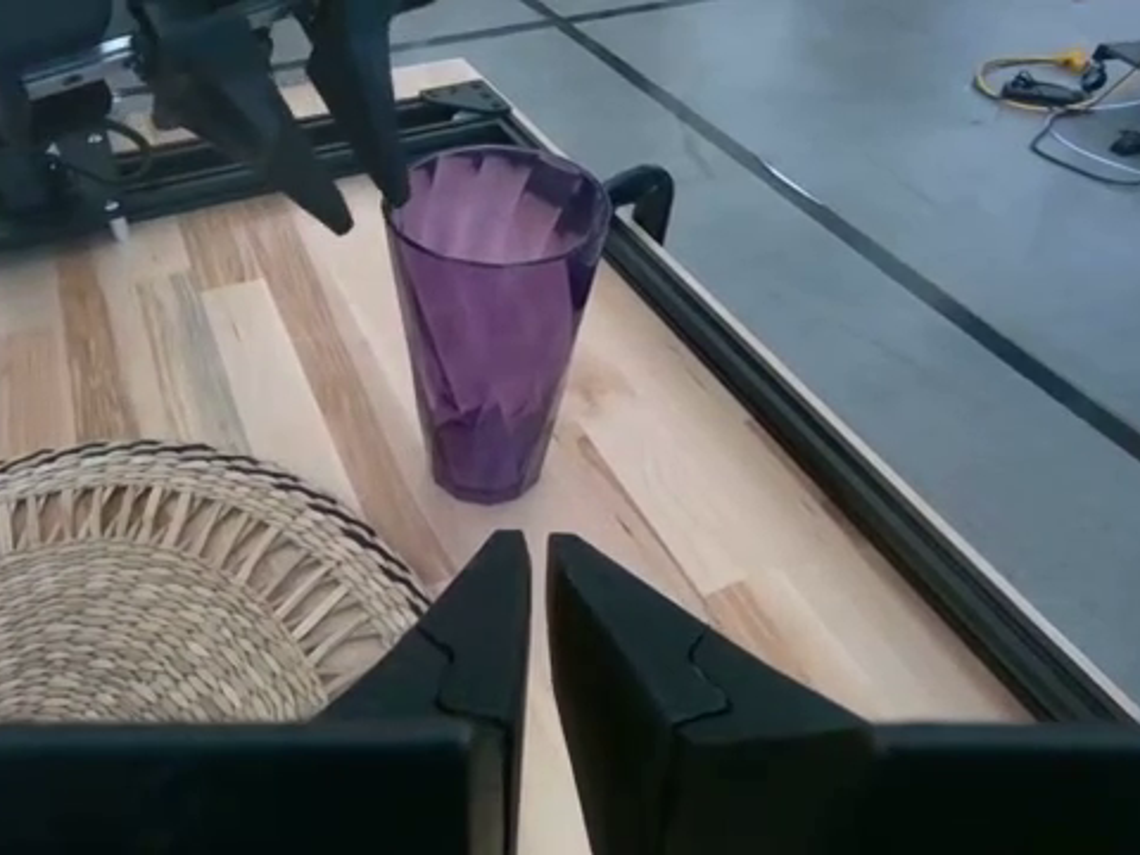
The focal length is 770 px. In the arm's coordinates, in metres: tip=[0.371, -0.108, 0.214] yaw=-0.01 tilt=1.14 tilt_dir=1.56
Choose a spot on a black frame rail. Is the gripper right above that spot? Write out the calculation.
Black frame rail: pixel (822, 476)
Going straight down, the gripper lands: below the image
Gap right in the image ≈ 0.174 m
Gap up in the image ≈ 0.199 m
Image right, in the arm's axes = (cos(yaw), sin(yaw)) = (cos(-0.01), sin(-0.01)) = (1.000, -0.010)
Image up, in the arm's axes = (-sin(yaw), cos(yaw)) = (0.010, 1.000)
Move = gap right · image right + gap up · image up = 0.174 · (1.000, -0.010) + 0.199 · (0.010, 1.000) = (0.176, 0.197) m
Goal = tip + move = (0.371, -0.108) + (0.176, 0.197) = (0.547, 0.089) m
Length of the move = √(0.176² + 0.197²) = 0.264 m
Lined up (within 0.02 m)? 0.264 ≥ 0.02, so no
